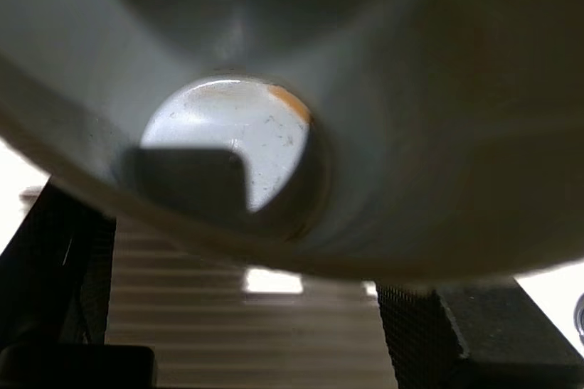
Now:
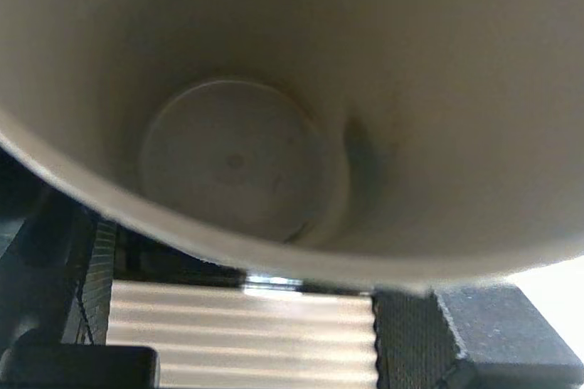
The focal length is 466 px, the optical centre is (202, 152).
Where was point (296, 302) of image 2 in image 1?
hidden
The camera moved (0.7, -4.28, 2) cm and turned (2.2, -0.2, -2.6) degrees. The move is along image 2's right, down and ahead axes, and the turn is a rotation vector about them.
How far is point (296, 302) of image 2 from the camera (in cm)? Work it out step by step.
In image 1: hidden, so can't triangulate
Depth by eye: about 15.2 cm
